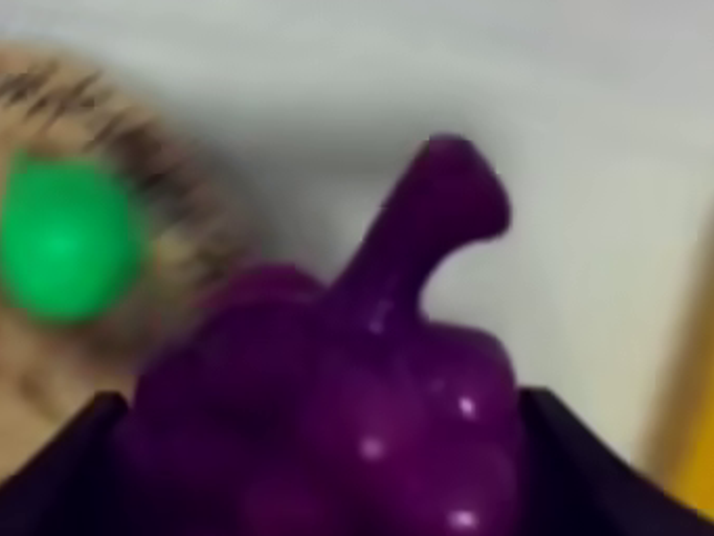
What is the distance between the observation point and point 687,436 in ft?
1.196

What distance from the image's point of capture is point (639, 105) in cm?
37.4

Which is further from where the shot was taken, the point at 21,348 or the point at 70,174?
the point at 21,348

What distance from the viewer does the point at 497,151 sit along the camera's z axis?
0.370 meters

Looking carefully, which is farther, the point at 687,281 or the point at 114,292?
the point at 687,281

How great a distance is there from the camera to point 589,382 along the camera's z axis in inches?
14.39

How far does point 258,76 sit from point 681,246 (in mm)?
217

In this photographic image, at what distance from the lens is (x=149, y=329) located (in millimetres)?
354

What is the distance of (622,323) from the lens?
368 millimetres

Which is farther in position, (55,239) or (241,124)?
(241,124)

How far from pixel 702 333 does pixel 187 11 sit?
293mm

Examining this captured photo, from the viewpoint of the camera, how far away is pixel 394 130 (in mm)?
370

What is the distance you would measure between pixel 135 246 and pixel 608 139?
0.729 feet

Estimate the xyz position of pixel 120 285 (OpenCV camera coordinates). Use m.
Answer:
(-0.096, 0.008, 0.322)

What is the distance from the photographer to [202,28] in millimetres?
369

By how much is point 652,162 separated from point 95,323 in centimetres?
27.2

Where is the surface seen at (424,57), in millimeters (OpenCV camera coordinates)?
(31, -98, 372)

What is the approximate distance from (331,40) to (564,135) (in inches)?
4.65

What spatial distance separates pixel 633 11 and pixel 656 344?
6.49 inches

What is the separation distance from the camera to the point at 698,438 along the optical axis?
1.154ft

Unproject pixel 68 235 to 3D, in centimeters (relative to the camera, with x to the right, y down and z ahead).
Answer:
(-11.1, -1.2, 30.0)
